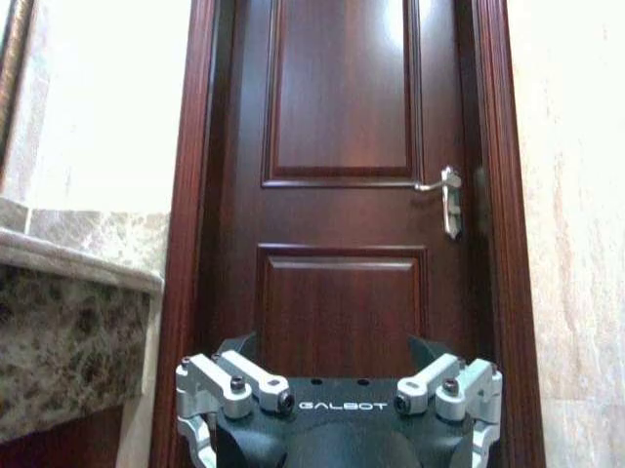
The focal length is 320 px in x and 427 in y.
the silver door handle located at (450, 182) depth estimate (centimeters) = 81.2
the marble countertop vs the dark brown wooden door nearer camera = marble countertop
